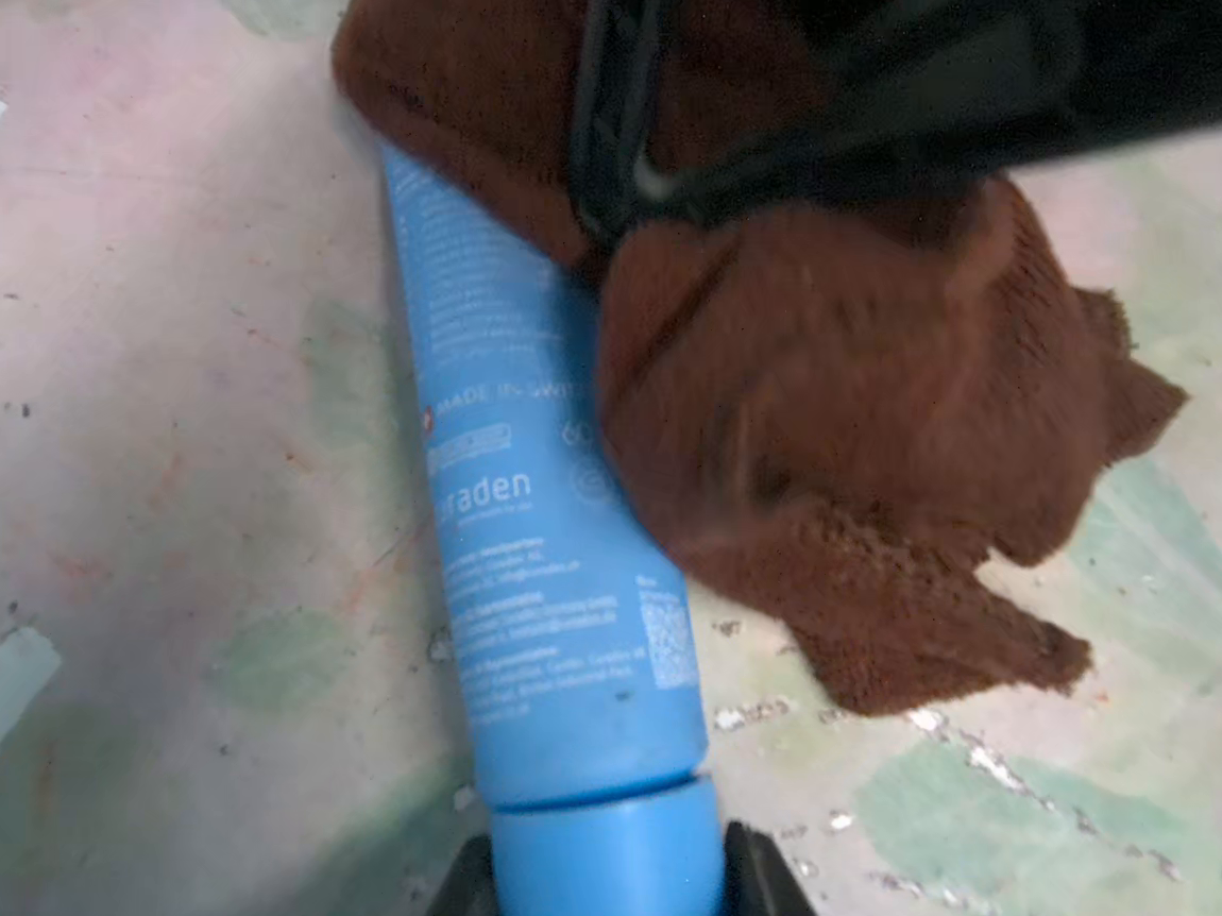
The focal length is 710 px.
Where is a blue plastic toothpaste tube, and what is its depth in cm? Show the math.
Location: (563, 586)
Edge pixels: (446, 599), (674, 567)
Size in the image = √((674 - 446)² + (599 - 567)²) = 230 px
Real size ≈ 2.8 cm
Depth = focal length × real size / size in the image = 710 × 2.8 / 230 = 8.6 cm
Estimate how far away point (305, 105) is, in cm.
12.7
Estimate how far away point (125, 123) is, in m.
0.125
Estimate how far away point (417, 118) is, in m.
0.102
